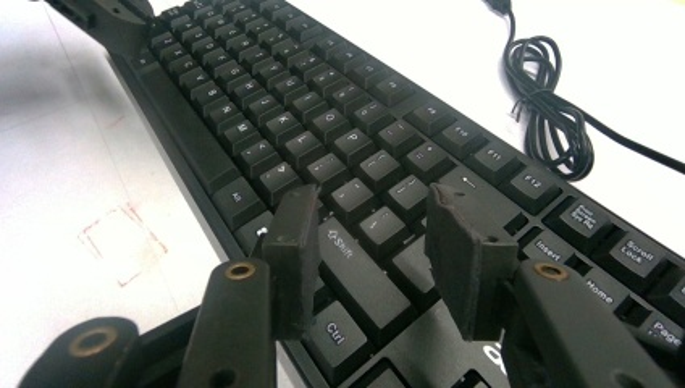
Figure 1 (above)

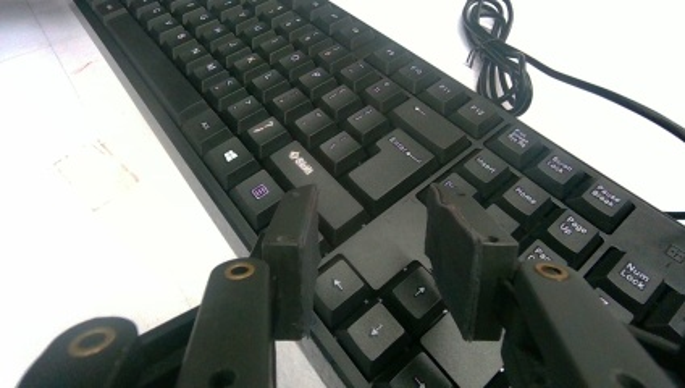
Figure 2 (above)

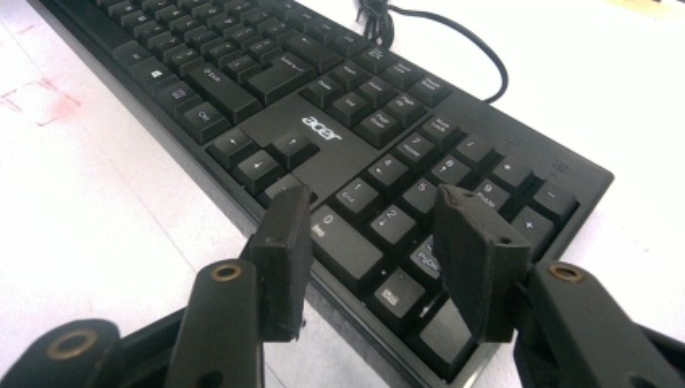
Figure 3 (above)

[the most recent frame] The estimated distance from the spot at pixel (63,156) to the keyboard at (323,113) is 134 millimeters.
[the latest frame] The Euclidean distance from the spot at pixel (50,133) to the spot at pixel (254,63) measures 115 millimeters.
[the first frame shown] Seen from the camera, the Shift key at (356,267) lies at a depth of 127 millimeters.
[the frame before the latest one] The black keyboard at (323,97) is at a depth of 165 millimeters.
